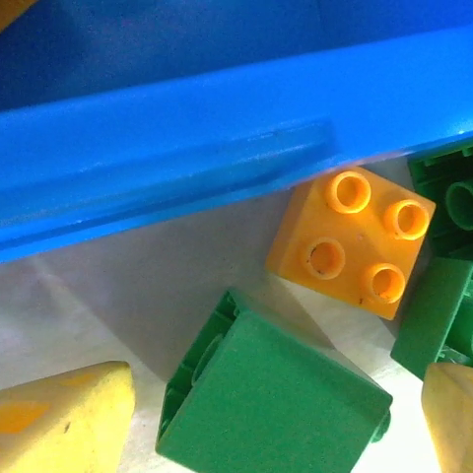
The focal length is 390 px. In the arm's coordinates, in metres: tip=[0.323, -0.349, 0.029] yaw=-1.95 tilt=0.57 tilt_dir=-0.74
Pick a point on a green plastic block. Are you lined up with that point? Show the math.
Green plastic block: at (263, 396)
Where the gripper would land: (277, 357)
Error right in the picture ≈ -0.007 m
Error up in the picture ≈ -0.003 m
Picture right, in the arm's axes = (cos(yaw), sin(yaw)) = (cos(-1.95), sin(-1.95)) = (-0.370, -0.929)
Picture up, in the arm's axes = (-sin(yaw), cos(yaw)) = (0.929, -0.370)
Move = error right × picture right + error up × picture up = -0.007 × (-0.370, -0.929) + (-0.003) × (0.929, -0.370) = (0.000, 0.008) m
New position = tip + move = (0.323, -0.349) + (0.000, 0.008) = (0.323, -0.341) m
Distance to move = √(0.000² + 0.008²) = 0.008 m
Lined up (within 0.02 m)? 0.008 < 0.02, so yes
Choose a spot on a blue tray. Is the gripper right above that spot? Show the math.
Blue tray: at (113, 115)
Where the gripper would land: (277, 357)
Error right in the picture ≈ -0.030 m
Error up in the picture ≈ 0.043 m
Picture right, in the arm's axes = (cos(yaw), sin(yaw)) = (cos(-1.95), sin(-1.95)) = (-0.370, -0.929)
Picture up, in the arm's axes = (-sin(yaw), cos(yaw)) = (0.929, -0.370)
Move = error right × picture right + error up × picture up = -0.030 × (-0.370, -0.929) + 0.043 × (0.929, -0.370) = (0.051, 0.012) m
New position = tip + move = (0.323, -0.349) + (0.051, 0.012) = (0.374, -0.337) m
Distance to move = √(0.051² + 0.012²) = 0.052 m
Lined up (within 0.02 m)? 0.052 ≥ 0.02, so no
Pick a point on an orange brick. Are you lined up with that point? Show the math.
Orange brick: at (353, 229)
Where the gripper would land: (277, 357)
Error right in the picture ≈ 0.016 m
Error up in the picture ≈ 0.031 m
Picture right, in the arm's axes = (cos(yaw), sin(yaw)) = (cos(-1.95), sin(-1.95)) = (-0.370, -0.929)
Picture up, in the arm's axes = (-sin(yaw), cos(yaw)) = (0.929, -0.370)
Move = error right × picture right + error up × picture up = 0.016 × (-0.370, -0.929) + 0.031 × (0.929, -0.370) = (0.023, -0.026) m
New position = tip + move = (0.323, -0.349) + (0.023, -0.026) = (0.346, -0.375) m
Distance to move = √(0.023² + (-0.026)²) = 0.035 m
Lined up (within 0.02 m)? 0.035 ≥ 0.02, so no
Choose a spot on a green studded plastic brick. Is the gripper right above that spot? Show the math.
Green studded plastic brick: at (471, 317)
Where the gripper would land: (277, 357)
Error right in the picture ≈ 0.049 m
Error up in the picture ≈ 0.010 m
Picture right, in the arm's axes = (cos(yaw), sin(yaw)) = (cos(-1.95), sin(-1.95)) = (-0.370, -0.929)
Picture up, in the arm's axes = (-sin(yaw), cos(yaw)) = (0.929, -0.370)
Move = error right × picture right + error up × picture up = 0.049 × (-0.370, -0.929) + 0.010 × (0.929, -0.370) = (-0.009, -0.049) m
New position = tip + move = (0.323, -0.349) + (-0.009, -0.049) = (0.314, -0.398) m
Distance to move = √((-0.009)² + (-0.049)²) = 0.050 m
Lined up (within 0.02 m)? 0.050 ≥ 0.02, so no
